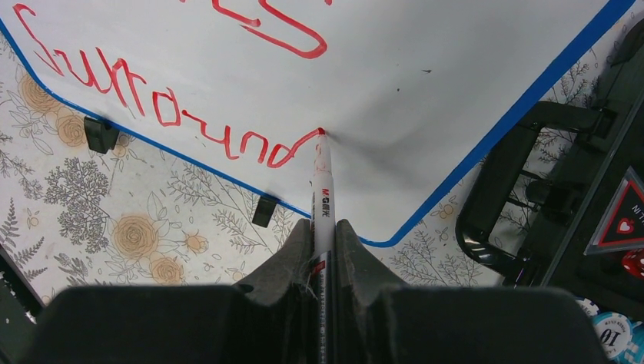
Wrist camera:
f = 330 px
What depth would a depth sensor at the camera report for the spot at pixel [539, 180]?
Options: 46.6 cm | 83.5 cm | 26.0 cm

26.0 cm

what is distance of the spot at pixel [333, 291] to the camera
Options: 41.1 cm | 5.0 cm | 10.1 cm | 20.4 cm

10.1 cm

need distance the spot at pixel [333, 291] to the spot at pixel [511, 146]
Options: 14.5 cm | 22.4 cm | 9.3 cm | 34.8 cm

22.4 cm

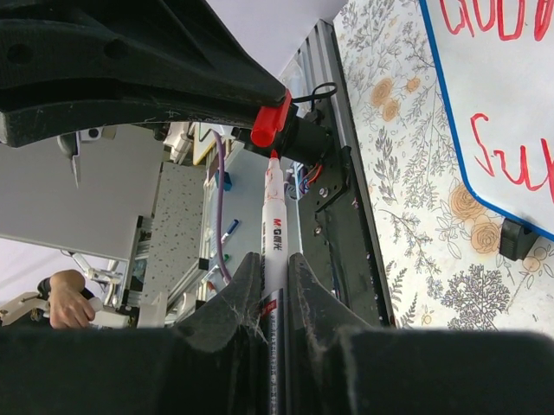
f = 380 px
What depth would a depth sensor at the camera report for the spot at pixel [41, 194]?
Options: 108.7 cm | 216.7 cm | 432.0 cm

216.7 cm

what is distance of the spot at pixel [52, 101] to the camera
Options: 7.4 cm | 10.5 cm | 5.2 cm | 14.8 cm

14.8 cm

need distance the spot at pixel [388, 124] to the spot at pixel [307, 140]
Options: 5.5 cm | 2.6 cm | 11.8 cm

11.8 cm

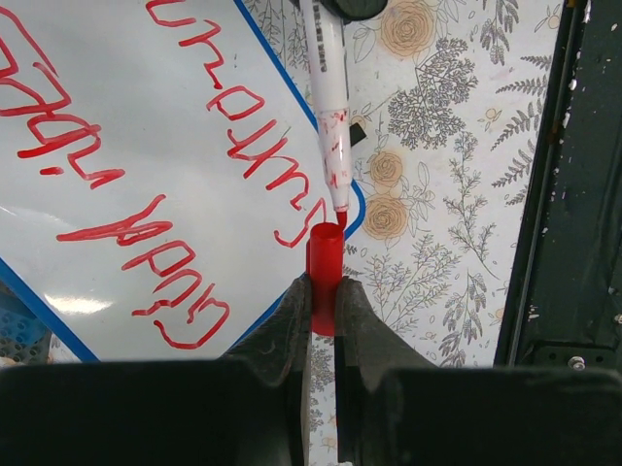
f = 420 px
What depth would a depth sensor at the camera report for the spot at pixel [539, 170]?
Options: 59.3 cm | 109.5 cm | 32.1 cm | 202.4 cm

32.1 cm

what is distance of the spot at pixel [284, 314] to the camera
Options: 14.5 cm | 29.3 cm | 20.6 cm | 10.2 cm

10.2 cm

need distance the spot at pixel [279, 49] to the spot at pixel [328, 54]
Options: 44.8 cm | 24.3 cm

24.3 cm

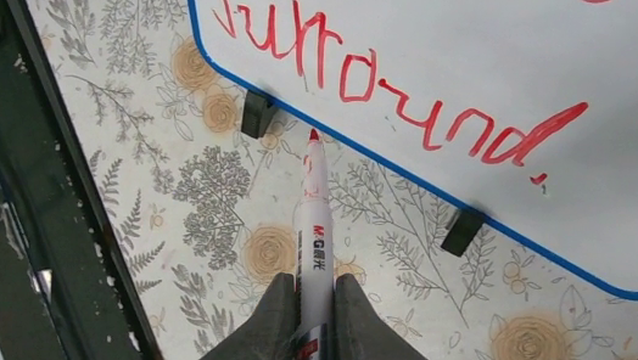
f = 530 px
What depth would a depth sensor at the camera report for the spot at pixel [168, 119]?
Options: 38.6 cm | 19.5 cm

38.6 cm

what is distance of the spot at pixel [11, 271] to the camera
Options: 41.4 cm | 81.9 cm | 20.9 cm

41.4 cm

need distance the spot at pixel [122, 201] to the spot at pixel [11, 271]
Options: 24.7 cm | 5.5 cm | 2.6 cm | 11.6 cm

11.6 cm

